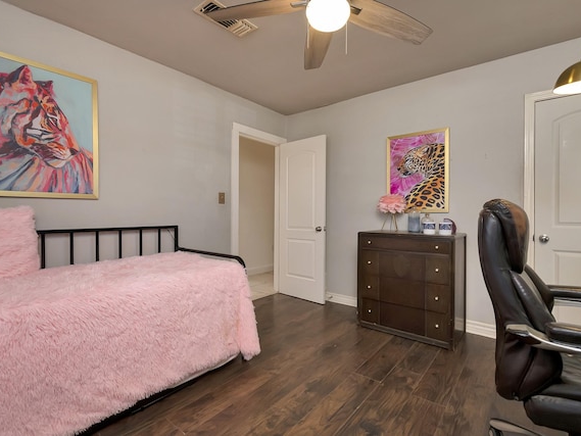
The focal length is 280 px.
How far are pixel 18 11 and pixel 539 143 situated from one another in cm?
392

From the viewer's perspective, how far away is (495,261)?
1125 mm

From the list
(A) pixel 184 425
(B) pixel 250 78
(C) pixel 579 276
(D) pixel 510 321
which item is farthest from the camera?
(B) pixel 250 78

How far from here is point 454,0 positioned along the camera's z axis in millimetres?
1740

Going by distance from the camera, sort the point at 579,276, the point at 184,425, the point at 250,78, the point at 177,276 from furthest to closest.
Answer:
1. the point at 250,78
2. the point at 579,276
3. the point at 177,276
4. the point at 184,425

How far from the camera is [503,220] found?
113 cm

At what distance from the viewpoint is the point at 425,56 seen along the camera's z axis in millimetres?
2407

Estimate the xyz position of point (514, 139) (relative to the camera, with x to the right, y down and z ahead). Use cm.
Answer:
(191, -67, 238)

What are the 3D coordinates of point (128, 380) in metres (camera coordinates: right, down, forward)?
(-0.83, 0.83, 1.48)

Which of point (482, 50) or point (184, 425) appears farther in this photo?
point (482, 50)

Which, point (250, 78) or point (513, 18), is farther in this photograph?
point (250, 78)

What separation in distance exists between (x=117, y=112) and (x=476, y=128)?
3.12 m

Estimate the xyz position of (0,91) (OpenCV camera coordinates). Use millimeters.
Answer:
(-1864, -816, 1880)

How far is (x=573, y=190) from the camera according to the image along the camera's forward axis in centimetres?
215

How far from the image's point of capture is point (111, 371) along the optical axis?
1.42 m

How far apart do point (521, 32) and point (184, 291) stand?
2949 millimetres

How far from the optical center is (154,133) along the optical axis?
2.61 m

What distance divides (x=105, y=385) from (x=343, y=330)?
1881 millimetres

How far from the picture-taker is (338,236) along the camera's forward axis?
11.4 ft

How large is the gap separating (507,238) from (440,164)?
1801 millimetres

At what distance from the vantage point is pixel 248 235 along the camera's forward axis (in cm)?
493

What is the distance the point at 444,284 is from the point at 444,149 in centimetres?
129

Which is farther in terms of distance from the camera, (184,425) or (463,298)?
(463,298)
